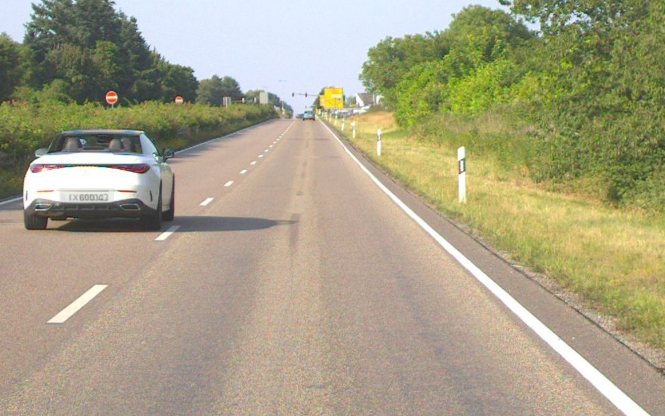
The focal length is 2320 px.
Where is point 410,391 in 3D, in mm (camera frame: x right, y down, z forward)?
(441, 1033, 13146)

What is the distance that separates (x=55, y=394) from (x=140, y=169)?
1725 cm

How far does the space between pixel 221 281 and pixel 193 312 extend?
3.54 m

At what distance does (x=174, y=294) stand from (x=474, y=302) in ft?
8.61

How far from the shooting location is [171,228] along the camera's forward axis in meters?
30.7

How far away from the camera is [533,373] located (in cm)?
1406

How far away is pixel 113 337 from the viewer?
16284mm

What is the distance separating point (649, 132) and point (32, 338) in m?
32.3

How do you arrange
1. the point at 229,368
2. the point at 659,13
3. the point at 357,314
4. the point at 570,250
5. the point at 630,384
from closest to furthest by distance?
1. the point at 630,384
2. the point at 229,368
3. the point at 357,314
4. the point at 570,250
5. the point at 659,13

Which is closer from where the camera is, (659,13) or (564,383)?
(564,383)

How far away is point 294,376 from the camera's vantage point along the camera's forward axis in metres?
13.9

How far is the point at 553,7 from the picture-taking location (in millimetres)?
48252

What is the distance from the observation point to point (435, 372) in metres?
14.1

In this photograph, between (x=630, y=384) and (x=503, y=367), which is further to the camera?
(x=503, y=367)

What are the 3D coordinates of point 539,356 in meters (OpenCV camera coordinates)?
(1.34, 0.96, 14.99)

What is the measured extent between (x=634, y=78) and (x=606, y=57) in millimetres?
2997

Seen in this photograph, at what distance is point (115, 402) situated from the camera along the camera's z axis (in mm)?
12590

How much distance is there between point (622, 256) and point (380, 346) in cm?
1039

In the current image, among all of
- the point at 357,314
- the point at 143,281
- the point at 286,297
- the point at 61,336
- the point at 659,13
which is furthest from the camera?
the point at 659,13

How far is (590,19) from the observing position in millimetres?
47840

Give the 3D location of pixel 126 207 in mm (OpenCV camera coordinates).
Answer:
(-2666, -7, 29915)

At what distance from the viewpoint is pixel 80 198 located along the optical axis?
97.9ft

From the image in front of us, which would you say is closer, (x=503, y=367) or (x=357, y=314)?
(x=503, y=367)
